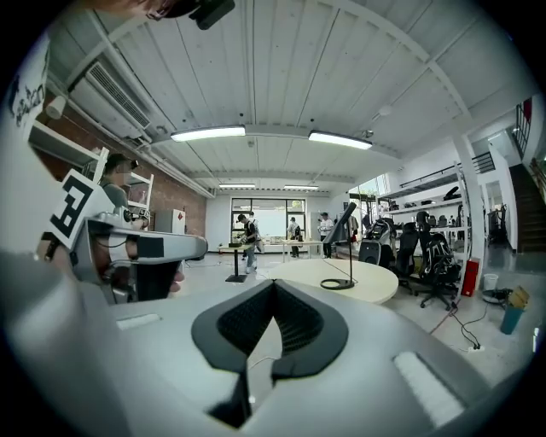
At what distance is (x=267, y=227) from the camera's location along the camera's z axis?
4271 millimetres

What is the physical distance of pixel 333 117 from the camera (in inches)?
57.99

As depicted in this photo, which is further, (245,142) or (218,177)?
(218,177)

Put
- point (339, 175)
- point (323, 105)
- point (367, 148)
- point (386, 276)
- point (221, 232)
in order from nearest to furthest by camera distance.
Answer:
point (386, 276)
point (323, 105)
point (367, 148)
point (339, 175)
point (221, 232)

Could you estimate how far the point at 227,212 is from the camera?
419.6cm

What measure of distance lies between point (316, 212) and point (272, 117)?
3.366 meters

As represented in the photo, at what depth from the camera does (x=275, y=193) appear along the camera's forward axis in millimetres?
4306

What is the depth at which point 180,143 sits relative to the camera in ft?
6.259

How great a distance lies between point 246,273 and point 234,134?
98.12 inches

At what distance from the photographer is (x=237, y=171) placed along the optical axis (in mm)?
3300

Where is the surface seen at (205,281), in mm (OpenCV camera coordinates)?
(-1278, 1183, 2061)

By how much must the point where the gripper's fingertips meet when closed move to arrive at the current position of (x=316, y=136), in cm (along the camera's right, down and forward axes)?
(56.1, -113.8, 142.1)

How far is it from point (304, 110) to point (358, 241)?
5.025 meters

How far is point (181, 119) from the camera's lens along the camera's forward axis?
1.378 metres

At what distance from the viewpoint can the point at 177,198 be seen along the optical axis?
9.735 ft

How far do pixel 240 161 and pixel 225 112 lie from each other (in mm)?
1406

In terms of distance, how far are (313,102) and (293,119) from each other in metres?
0.382

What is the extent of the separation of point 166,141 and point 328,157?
308.4 centimetres

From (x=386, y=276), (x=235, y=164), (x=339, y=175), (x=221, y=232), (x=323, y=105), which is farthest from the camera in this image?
(x=221, y=232)

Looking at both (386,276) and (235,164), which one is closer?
(386,276)

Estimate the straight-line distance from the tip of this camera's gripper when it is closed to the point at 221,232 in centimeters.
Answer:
443.5

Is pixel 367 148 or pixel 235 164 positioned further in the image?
pixel 235 164

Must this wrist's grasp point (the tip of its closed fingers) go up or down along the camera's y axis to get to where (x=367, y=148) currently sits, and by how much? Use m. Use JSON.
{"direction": "up", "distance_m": 1.133}

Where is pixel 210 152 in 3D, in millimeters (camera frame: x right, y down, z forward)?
(-1329, -1330, 2340)

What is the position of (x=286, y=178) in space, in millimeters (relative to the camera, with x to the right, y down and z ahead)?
(309, -1029, 3400)

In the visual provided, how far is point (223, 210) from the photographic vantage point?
4195mm

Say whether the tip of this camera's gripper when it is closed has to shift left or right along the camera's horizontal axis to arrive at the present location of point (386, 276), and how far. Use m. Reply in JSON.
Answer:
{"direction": "right", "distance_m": 0.752}
